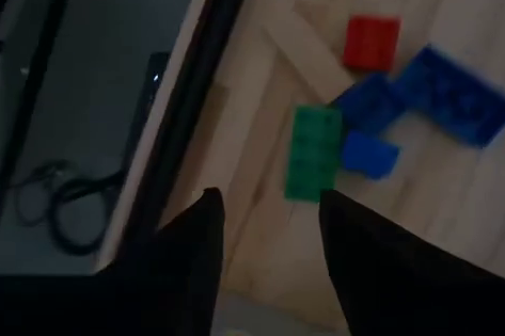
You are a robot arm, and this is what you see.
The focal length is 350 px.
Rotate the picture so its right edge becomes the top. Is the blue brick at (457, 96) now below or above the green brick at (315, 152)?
above

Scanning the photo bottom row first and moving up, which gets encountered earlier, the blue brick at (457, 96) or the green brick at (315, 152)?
the green brick

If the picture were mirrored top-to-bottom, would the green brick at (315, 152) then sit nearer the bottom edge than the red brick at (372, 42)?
no

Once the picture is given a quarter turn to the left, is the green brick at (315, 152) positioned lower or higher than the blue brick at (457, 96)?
lower

